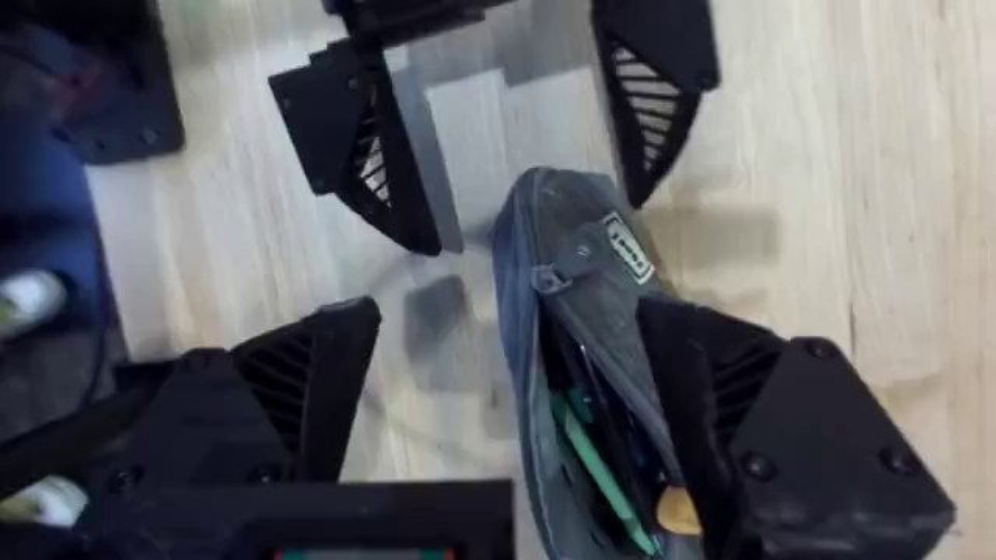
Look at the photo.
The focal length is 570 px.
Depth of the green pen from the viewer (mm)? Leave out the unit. 316
